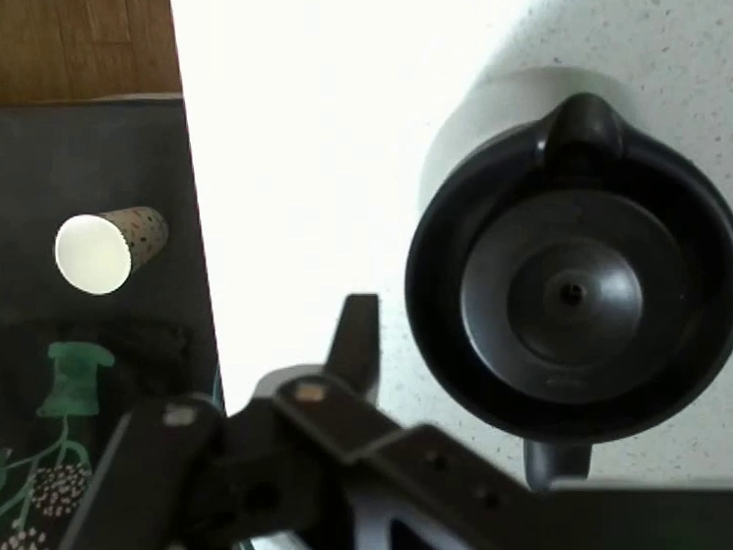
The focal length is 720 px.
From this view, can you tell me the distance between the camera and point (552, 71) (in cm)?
40.2

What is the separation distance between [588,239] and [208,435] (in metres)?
0.190

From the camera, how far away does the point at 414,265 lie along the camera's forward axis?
283mm

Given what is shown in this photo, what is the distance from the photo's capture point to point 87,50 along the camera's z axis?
4.751 ft

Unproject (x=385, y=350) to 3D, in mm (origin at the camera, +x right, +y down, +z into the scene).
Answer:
(13, 51, 491)

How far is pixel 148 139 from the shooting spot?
2.859 feet

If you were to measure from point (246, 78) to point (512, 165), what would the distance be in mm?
236

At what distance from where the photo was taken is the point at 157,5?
1391 mm

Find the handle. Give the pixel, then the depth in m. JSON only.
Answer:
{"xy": [557, 461], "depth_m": 0.307}

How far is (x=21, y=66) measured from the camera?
1487 mm

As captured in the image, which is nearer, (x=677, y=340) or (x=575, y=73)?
(x=677, y=340)

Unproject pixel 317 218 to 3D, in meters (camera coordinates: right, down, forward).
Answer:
(-0.031, -0.036, 0.467)

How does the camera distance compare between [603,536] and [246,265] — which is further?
[246,265]

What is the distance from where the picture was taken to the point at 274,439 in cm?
11.6

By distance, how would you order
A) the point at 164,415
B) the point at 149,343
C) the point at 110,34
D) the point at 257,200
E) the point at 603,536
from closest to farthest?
1. the point at 603,536
2. the point at 164,415
3. the point at 257,200
4. the point at 149,343
5. the point at 110,34

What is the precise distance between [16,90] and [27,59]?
0.067 meters

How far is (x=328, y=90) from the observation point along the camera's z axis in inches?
17.29

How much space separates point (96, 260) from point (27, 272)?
0.658ft
